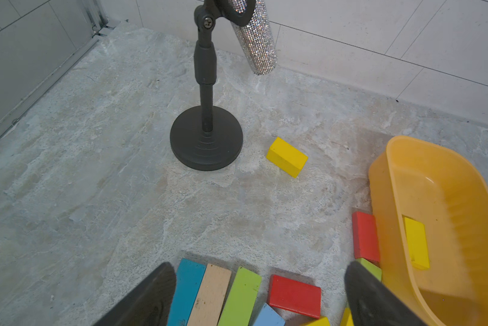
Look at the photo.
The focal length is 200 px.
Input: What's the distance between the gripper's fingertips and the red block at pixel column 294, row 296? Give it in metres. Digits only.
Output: 0.167
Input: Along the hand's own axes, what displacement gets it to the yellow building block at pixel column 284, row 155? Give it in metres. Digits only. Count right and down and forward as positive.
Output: [0.034, 0.051, 0.204]
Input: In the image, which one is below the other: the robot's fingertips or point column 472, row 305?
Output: point column 472, row 305
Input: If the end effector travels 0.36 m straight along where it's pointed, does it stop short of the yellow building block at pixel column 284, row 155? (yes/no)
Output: no
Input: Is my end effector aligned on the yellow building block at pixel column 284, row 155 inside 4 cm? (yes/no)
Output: no
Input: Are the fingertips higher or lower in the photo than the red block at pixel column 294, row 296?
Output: higher
